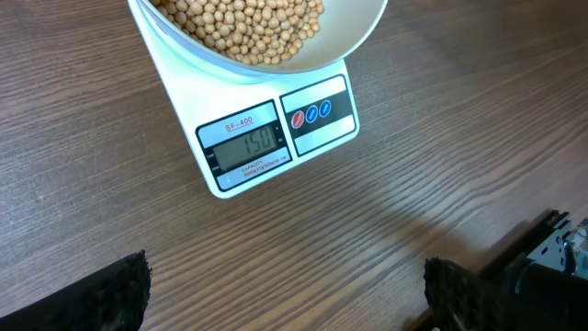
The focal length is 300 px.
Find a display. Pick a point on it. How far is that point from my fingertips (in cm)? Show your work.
Where the fingertips would meet: at (292, 271), depth ≈ 9.5 cm
Display: at (240, 151), depth ≈ 23.9 cm
Ahead = object depth − fingertip depth = 23.9 − 9.5 = 14.4 cm
Right of the fingertips ≈ -4.3 cm
Down from the fingertips ≈ -4.6 cm
Total distance = √(ahead² + right² + down²) = √(14.4² + (-4.3)² + (-4.6)²) = 15.7 cm
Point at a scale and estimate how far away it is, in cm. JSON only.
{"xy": [264, 120], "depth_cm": 24.3}
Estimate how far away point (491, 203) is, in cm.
40.4
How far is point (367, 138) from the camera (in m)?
0.31
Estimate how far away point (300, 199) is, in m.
0.28
